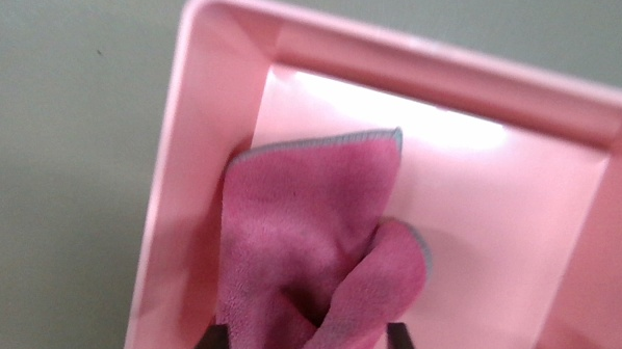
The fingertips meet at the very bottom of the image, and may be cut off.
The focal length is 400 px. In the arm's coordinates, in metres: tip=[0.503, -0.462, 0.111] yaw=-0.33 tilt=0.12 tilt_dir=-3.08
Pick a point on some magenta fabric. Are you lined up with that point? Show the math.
Magenta fabric: pixel (319, 271)
Going straight down, the gripper lands at: (330, 269)
Gap right in the image ~ -0.007 m
Gap up in the image ~ -0.001 m
Image right, in the arm's axes = (cos(yaw), sin(yaw)) = (cos(-0.33), sin(-0.33)) = (0.946, -0.324)
Image up, in the arm's axes = (-sin(yaw), cos(yaw)) = (0.324, 0.946)
Move = gap right * image right + gap up * image up = -0.007 * (0.946, -0.324) + (-0.001) * (0.324, 0.946) = (-0.007, 0.001) m
Goal = tip + move = (0.503, -0.462) + (-0.007, 0.001) = (0.496, -0.461) m
Length of the move = sqrt((-0.007)**2 + 0.001**2) = 0.007 m
Lined up (within 0.02 m)? 0.007 < 0.02, so yes
